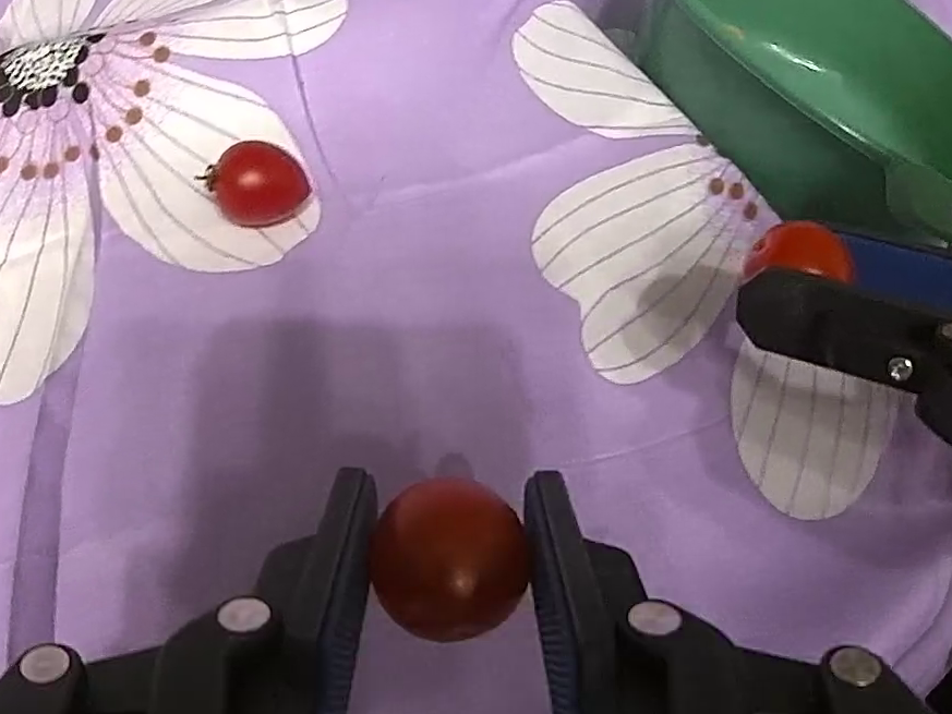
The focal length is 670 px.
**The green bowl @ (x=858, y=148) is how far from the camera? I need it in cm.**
About 18.5 centimeters.

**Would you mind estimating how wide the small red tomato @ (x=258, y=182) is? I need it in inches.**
About 1.1 inches.

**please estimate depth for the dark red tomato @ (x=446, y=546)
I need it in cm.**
About 10.2 centimeters.

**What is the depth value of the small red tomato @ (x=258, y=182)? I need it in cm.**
About 19.9 centimeters.

